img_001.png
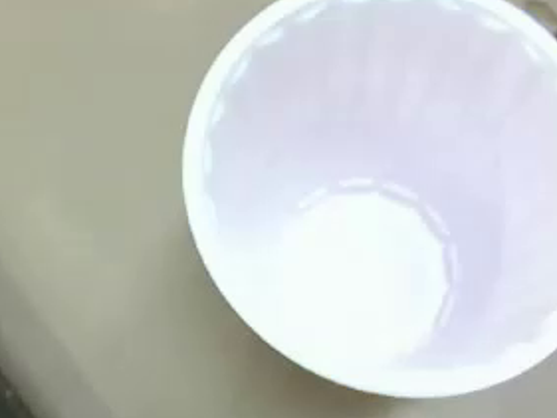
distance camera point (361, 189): about 24.9 cm
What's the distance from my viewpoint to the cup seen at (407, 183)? about 24.7 cm
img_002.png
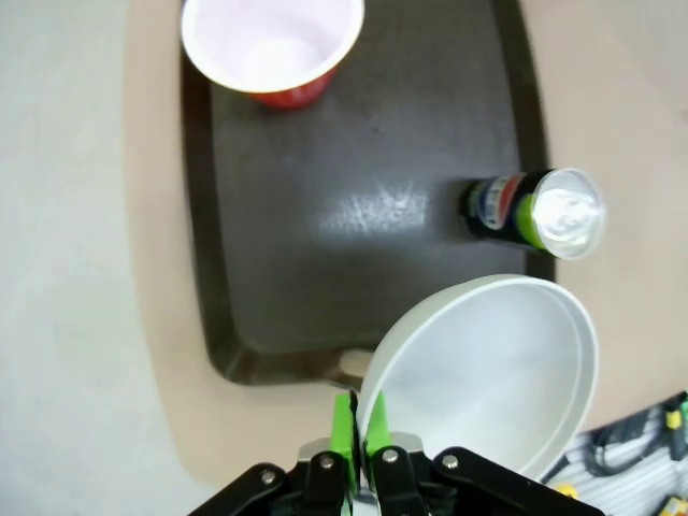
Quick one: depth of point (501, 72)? about 28.8 cm
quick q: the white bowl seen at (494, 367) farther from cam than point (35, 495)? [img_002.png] no
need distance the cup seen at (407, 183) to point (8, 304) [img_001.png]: about 14.3 cm
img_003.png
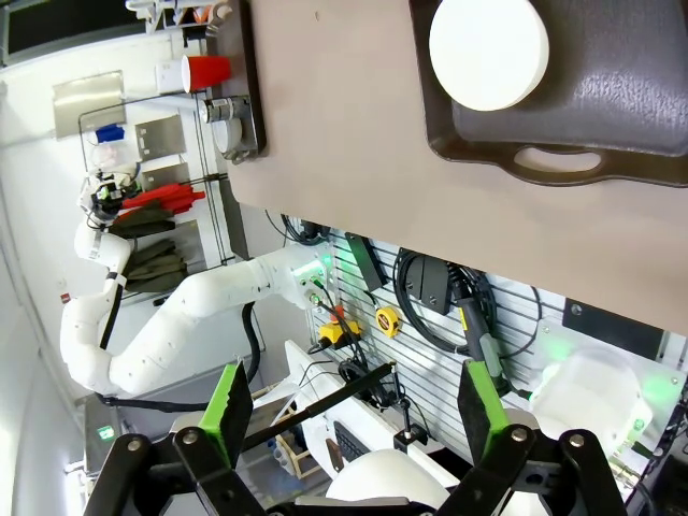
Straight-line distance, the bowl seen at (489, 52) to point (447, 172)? about 16.9 cm
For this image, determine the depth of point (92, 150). about 304.5 cm
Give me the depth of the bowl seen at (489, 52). about 26.3 cm
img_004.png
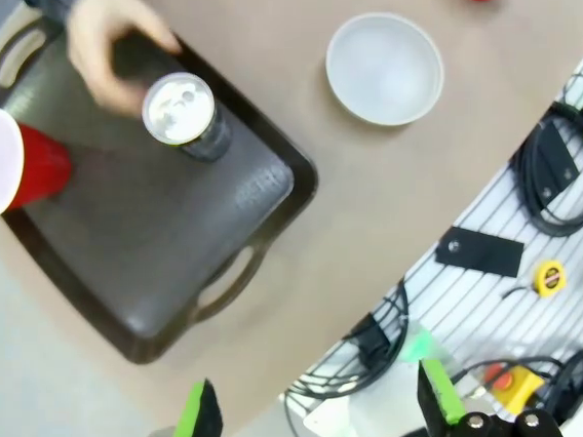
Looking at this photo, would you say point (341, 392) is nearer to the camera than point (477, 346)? yes
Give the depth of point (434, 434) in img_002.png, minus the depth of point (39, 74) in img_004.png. -16.4 cm
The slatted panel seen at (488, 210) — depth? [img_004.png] about 52.8 cm
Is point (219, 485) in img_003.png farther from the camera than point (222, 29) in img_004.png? no
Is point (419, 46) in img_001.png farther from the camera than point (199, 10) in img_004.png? no
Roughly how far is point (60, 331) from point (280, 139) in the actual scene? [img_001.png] about 9.7 cm
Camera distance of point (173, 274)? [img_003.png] about 404.0 cm
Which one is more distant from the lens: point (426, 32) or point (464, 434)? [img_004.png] point (426, 32)
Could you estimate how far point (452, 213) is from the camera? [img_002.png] about 30.6 cm
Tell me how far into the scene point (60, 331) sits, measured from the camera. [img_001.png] about 23.1 cm
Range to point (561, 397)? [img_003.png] about 39.6 cm
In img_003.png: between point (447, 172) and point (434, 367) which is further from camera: point (434, 367)
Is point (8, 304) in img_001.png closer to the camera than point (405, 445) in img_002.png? no
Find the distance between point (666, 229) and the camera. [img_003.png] about 23.3 cm
